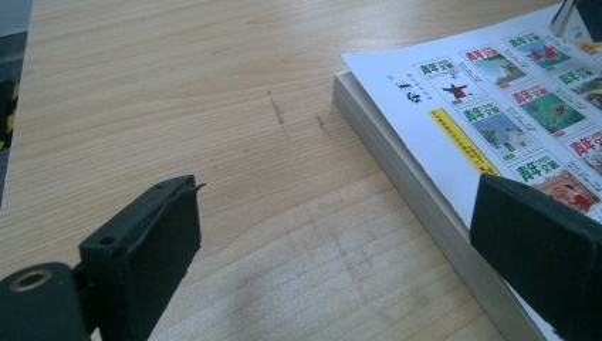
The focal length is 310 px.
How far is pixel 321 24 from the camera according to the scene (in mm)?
233

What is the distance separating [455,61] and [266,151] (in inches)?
4.64

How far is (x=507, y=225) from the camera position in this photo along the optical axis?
0.079 meters

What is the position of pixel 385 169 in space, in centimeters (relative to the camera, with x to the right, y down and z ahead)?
(4.3, -0.1, 15.6)

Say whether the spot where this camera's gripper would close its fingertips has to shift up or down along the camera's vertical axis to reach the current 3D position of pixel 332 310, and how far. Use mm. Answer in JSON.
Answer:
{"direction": "down", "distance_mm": 49}

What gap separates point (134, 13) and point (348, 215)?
0.793 ft

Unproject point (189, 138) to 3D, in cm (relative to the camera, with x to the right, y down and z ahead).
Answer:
(-6.4, -1.8, 17.5)

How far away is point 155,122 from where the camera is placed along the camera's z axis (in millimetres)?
183

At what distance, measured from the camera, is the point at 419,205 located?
0.138 metres

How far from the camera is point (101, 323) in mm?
60

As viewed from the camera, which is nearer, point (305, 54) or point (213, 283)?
point (213, 283)

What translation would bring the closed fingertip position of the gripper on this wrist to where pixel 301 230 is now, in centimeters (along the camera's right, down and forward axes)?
(-0.9, 2.0, 2.9)

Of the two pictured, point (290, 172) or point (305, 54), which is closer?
point (290, 172)

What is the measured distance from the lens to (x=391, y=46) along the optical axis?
0.216 meters

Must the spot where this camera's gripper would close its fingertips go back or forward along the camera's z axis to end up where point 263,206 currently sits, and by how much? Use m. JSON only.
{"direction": "forward", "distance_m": 0.036}

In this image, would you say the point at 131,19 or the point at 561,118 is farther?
the point at 131,19

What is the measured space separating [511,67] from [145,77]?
0.741ft

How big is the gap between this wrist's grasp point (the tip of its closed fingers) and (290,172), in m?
0.050

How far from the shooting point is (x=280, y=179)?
158 millimetres

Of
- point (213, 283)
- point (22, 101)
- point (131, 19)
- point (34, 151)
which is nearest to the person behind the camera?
point (213, 283)

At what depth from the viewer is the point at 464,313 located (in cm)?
12.1

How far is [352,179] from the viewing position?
15.6 centimetres

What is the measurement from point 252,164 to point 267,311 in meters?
0.074

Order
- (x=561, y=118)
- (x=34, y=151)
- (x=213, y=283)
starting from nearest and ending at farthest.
1. (x=213, y=283)
2. (x=561, y=118)
3. (x=34, y=151)

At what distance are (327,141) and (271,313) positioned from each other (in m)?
0.091

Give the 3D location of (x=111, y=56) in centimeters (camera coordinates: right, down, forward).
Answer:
(-13.7, -8.3, 22.0)

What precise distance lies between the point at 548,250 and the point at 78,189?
0.637ft
